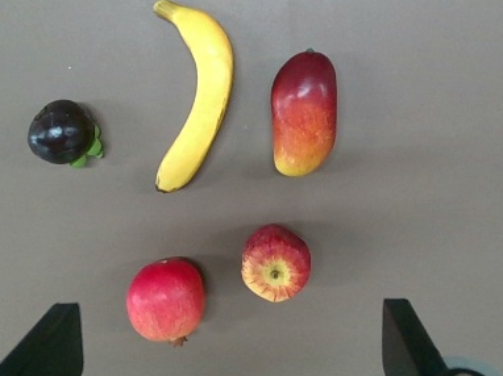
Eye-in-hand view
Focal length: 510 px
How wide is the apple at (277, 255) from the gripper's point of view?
Edge to edge, the apple at (277, 255) spans 0.069 m.
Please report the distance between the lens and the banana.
From the look of it, the banana is 0.484 m from the camera.
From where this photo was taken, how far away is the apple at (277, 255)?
The z-distance from the camera to the apple at (277, 255) is 0.485 m.
